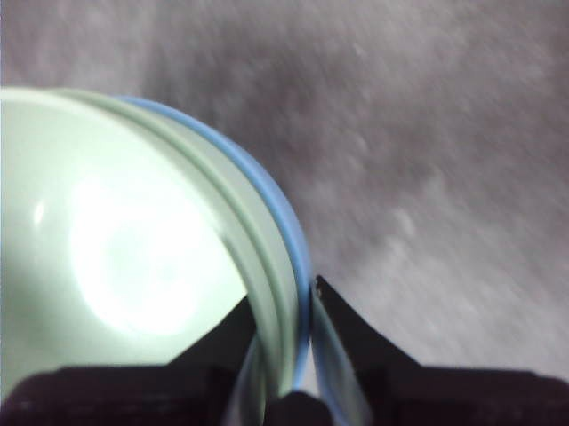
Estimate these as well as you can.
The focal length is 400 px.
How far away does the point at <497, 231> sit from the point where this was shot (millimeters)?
155 mm.

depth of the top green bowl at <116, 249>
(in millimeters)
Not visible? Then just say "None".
157 mm.

